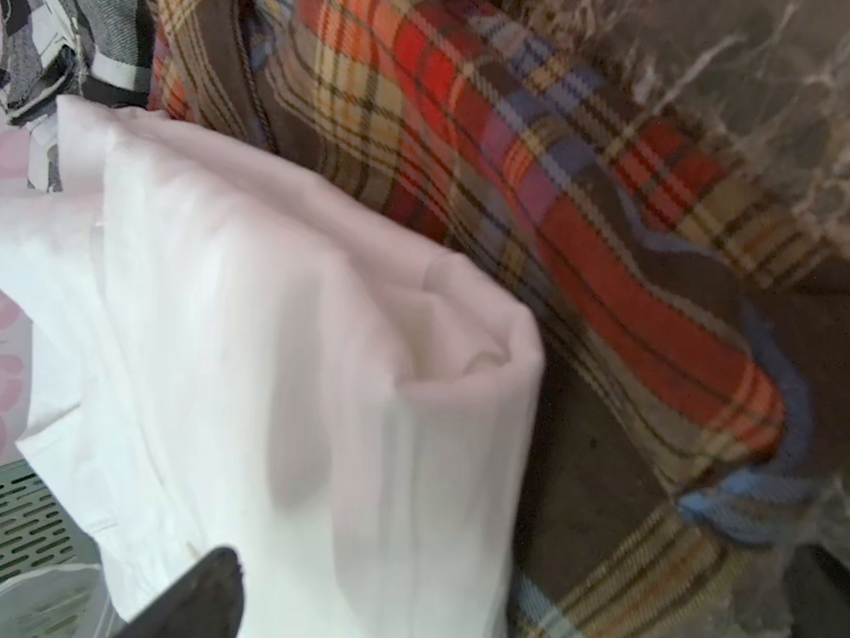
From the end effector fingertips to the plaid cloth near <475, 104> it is 0.079 metres.
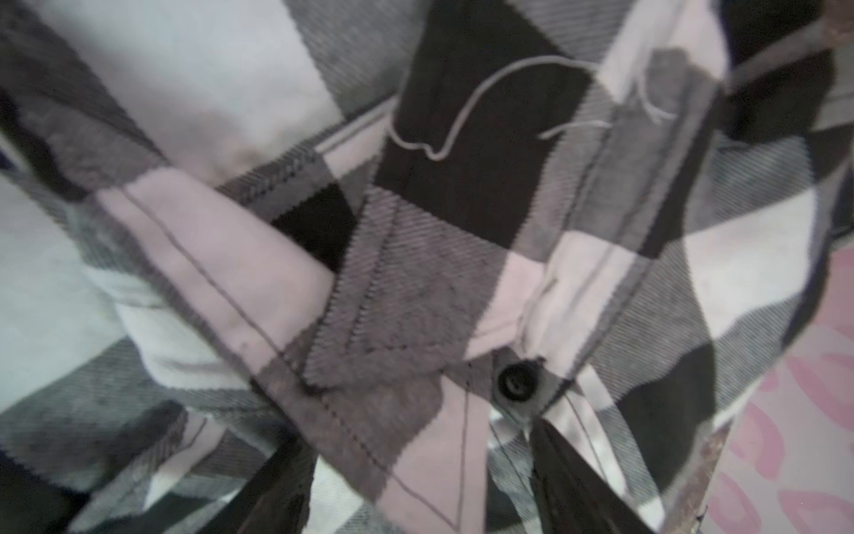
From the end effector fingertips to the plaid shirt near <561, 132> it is 0.090 metres.
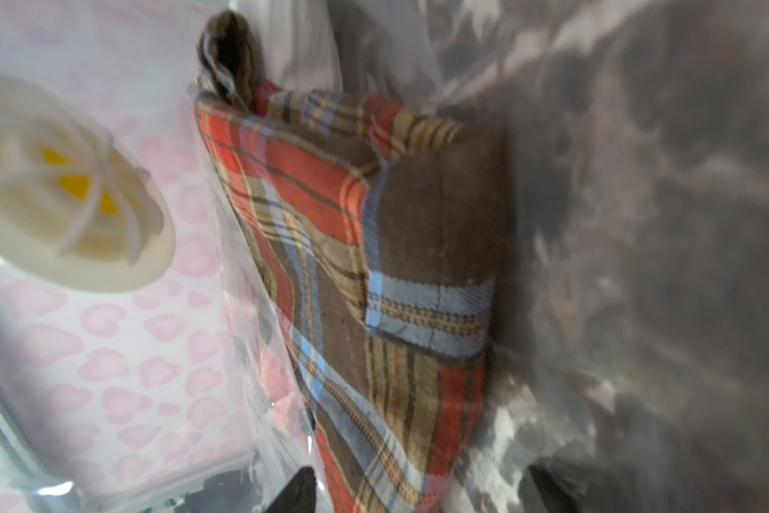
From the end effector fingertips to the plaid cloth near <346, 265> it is 0.063 metres.
